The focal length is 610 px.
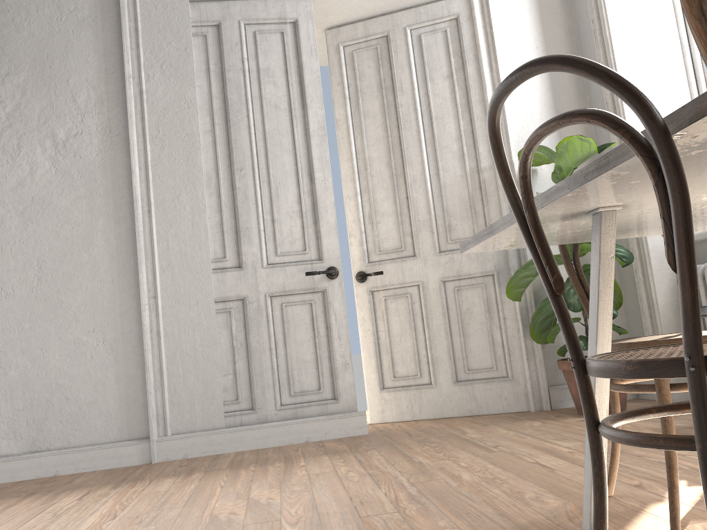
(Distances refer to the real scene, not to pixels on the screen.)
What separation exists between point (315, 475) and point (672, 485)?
1.51 metres

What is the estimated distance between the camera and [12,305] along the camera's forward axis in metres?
3.51

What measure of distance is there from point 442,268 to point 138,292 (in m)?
1.91

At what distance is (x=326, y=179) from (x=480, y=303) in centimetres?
127

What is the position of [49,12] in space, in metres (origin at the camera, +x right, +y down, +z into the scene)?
(-1.87, -1.59, 3.77)

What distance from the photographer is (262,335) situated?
3677 mm

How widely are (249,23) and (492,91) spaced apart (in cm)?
165

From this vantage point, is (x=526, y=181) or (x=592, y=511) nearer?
(x=526, y=181)

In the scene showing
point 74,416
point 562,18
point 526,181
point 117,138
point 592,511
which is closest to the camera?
point 526,181

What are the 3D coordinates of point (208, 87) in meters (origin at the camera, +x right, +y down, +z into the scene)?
(-0.92, -1.16, 3.87)

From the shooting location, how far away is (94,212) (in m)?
3.64

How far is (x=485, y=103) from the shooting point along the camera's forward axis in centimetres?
406

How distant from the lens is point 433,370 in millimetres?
3987

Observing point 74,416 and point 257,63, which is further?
point 257,63

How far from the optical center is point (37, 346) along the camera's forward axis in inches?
138

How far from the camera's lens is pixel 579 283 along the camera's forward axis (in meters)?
1.86

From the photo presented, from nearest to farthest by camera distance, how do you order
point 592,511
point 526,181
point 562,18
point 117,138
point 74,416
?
point 526,181, point 592,511, point 74,416, point 117,138, point 562,18

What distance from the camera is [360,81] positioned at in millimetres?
4340

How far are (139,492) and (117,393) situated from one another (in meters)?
0.99

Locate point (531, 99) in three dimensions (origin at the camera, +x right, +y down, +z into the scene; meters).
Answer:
(1.19, -1.14, 4.09)

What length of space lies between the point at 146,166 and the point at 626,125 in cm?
332

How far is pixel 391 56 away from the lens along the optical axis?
4.28 meters

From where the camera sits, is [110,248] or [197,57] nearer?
[110,248]
